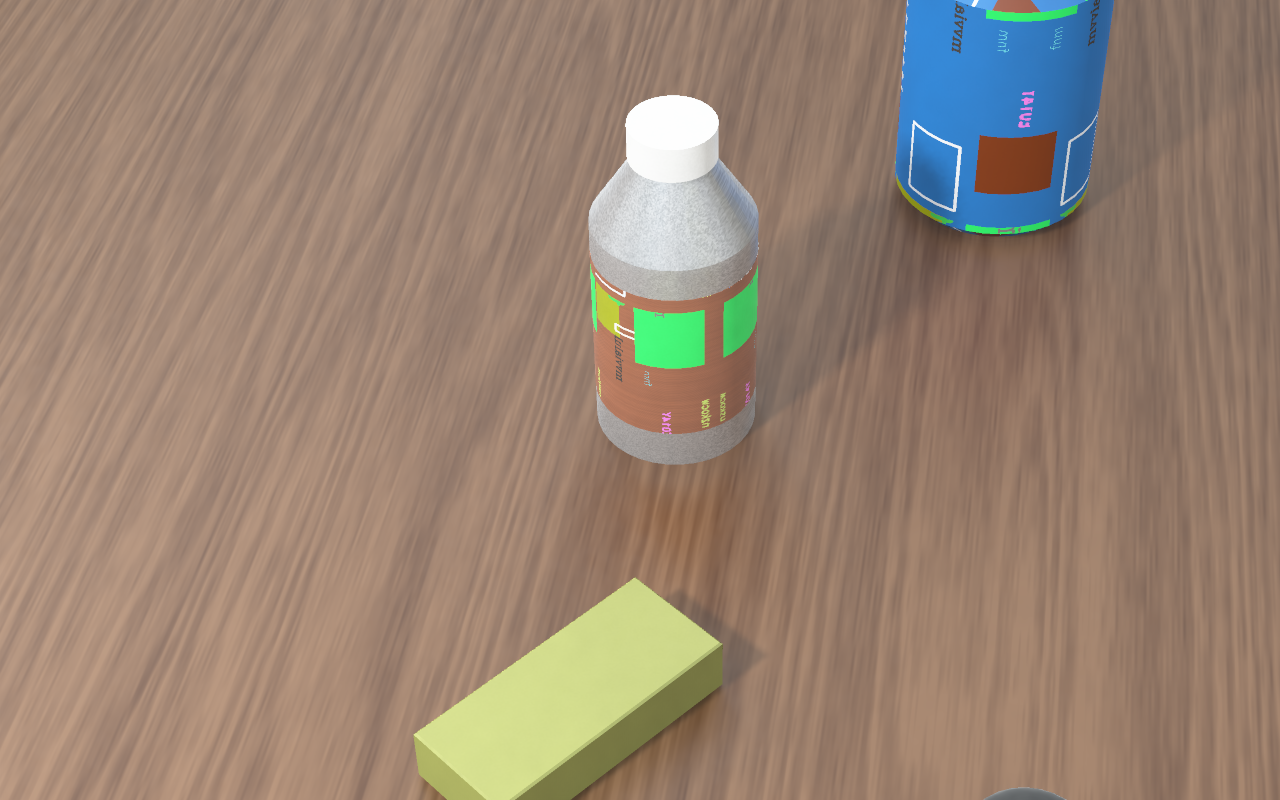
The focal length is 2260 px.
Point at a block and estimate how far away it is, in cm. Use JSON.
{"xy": [573, 703], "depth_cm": 68.9}
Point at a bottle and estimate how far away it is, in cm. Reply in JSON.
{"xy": [674, 290], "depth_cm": 74.0}
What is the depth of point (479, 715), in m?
0.687
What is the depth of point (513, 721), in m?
0.685
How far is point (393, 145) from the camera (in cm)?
93.7
